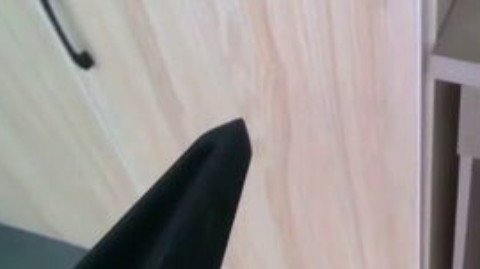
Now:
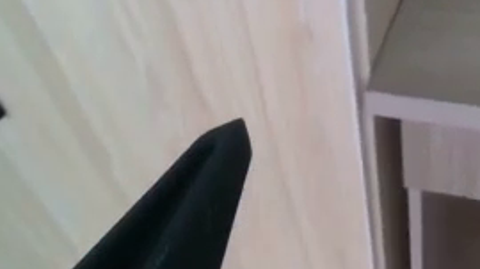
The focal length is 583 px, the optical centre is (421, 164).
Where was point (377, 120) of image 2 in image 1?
[438, 84]
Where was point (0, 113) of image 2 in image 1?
[90, 63]
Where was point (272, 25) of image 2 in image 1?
out of view
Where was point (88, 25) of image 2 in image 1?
out of view
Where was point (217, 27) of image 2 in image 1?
out of view
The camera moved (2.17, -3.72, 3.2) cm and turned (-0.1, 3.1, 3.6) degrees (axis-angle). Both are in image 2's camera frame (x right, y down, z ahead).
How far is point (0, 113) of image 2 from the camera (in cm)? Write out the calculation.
In image 1: (90, 63)
Lens distortion: too large to triangulate
Estimated depth: about 60.7 cm
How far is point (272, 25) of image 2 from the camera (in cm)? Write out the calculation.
In image 1: out of view, so can't triangulate
Estimated depth: about 46.3 cm
